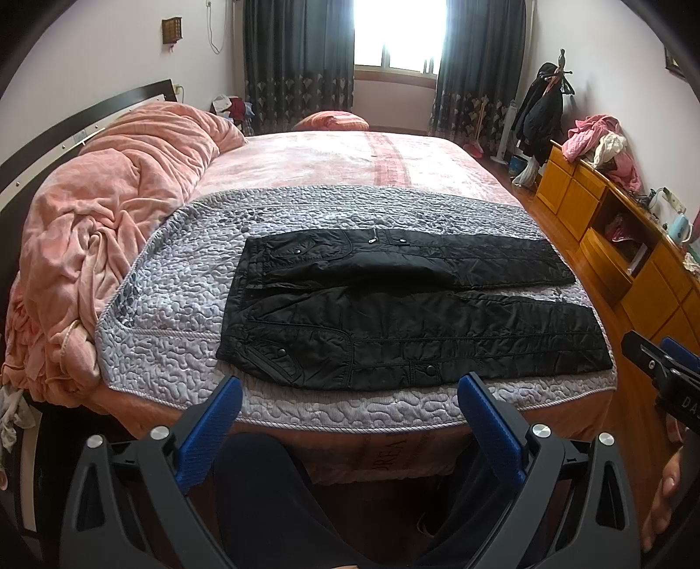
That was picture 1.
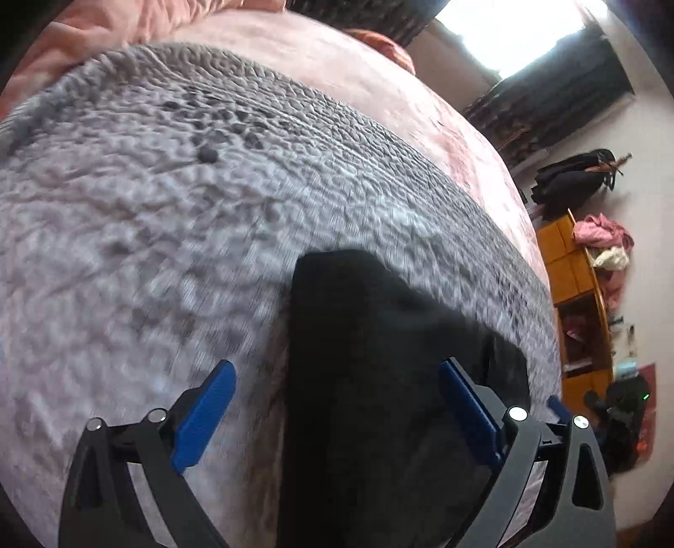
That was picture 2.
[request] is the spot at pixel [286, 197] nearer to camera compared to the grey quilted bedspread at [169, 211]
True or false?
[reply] false
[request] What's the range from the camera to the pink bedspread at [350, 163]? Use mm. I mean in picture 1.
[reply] 1080 mm
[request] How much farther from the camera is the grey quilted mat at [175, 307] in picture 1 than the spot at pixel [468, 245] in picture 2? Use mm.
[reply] 102 mm
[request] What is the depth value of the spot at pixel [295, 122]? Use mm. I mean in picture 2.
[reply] 297 mm
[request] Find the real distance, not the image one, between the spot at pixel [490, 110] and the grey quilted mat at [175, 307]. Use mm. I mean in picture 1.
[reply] 3806 mm
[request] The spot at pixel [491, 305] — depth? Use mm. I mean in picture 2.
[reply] 392 mm
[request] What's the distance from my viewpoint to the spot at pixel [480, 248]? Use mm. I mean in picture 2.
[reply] 441 mm
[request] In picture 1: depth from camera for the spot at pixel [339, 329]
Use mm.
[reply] 494 mm
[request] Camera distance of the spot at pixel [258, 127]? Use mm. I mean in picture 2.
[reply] 259 mm
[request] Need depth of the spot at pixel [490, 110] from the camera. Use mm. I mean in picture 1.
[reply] 2449 mm
